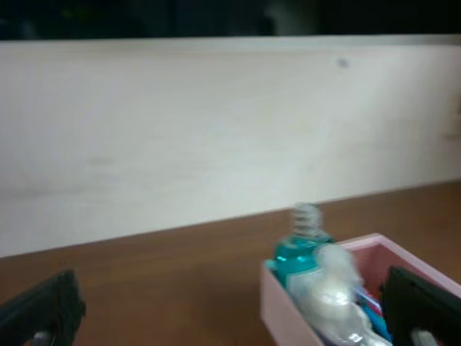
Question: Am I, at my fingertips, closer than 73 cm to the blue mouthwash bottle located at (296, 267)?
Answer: yes

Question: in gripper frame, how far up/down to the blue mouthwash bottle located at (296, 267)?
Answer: down: 19.4 cm

